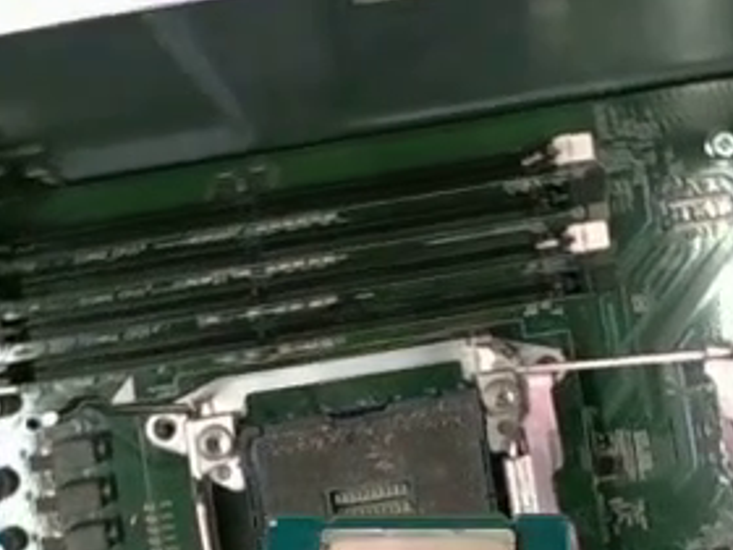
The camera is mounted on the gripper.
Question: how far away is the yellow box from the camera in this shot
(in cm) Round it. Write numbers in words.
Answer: not found

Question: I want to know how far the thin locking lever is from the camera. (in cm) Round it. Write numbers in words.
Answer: twenty-five centimetres

